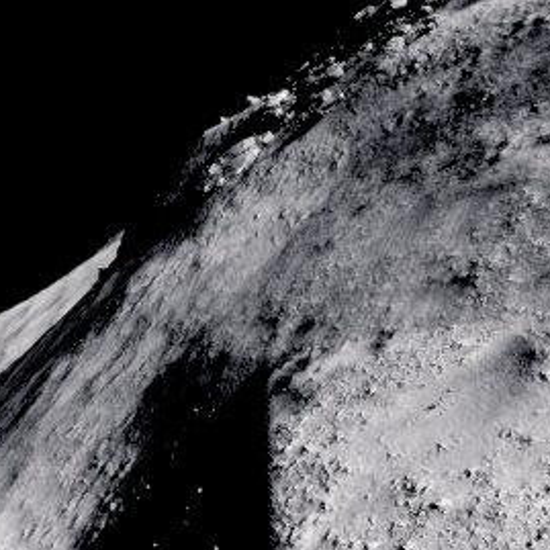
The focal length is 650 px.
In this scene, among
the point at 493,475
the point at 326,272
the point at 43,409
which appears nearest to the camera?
the point at 493,475

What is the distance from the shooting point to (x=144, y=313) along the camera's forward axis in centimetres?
1652

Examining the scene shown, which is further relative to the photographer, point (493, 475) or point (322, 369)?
point (322, 369)

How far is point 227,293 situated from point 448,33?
11.7m

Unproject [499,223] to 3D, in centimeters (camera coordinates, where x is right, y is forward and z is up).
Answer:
(253, 781, 64)

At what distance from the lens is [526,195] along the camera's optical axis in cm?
797

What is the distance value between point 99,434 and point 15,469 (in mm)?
2235

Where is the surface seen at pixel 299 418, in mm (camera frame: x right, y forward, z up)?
(184, 6209, -1253)

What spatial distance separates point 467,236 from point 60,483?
297 inches

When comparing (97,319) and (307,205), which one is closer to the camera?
(307,205)

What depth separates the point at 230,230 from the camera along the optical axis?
711 inches

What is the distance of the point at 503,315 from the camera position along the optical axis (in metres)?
6.04

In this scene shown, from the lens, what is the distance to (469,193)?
31.1 ft

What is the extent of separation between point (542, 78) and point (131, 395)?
9551mm

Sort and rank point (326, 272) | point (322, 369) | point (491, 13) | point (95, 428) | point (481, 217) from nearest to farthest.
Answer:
point (322, 369) → point (481, 217) → point (326, 272) → point (95, 428) → point (491, 13)

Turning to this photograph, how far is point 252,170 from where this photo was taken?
22.2 meters

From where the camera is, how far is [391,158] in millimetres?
14565

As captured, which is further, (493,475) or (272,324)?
(272,324)

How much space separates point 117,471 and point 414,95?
476 inches

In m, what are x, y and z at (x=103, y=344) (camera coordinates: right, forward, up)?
(-4.41, 16.56, -1.69)

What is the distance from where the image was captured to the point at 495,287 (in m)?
6.59

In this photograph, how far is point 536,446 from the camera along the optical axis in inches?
149

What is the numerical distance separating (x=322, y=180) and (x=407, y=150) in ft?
10.1
